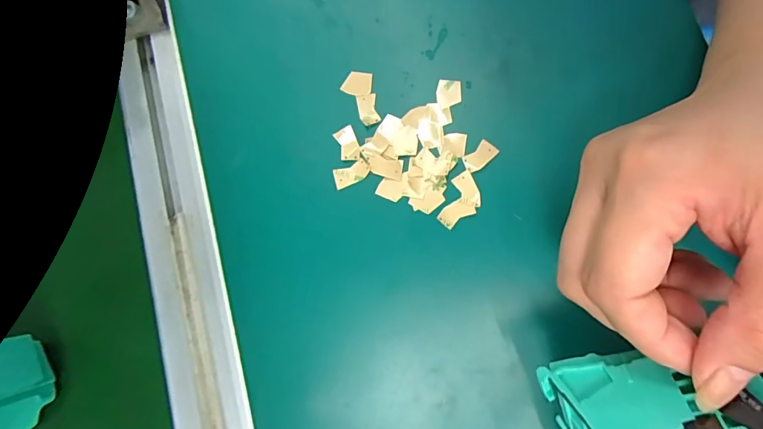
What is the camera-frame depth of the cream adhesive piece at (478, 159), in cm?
24.6
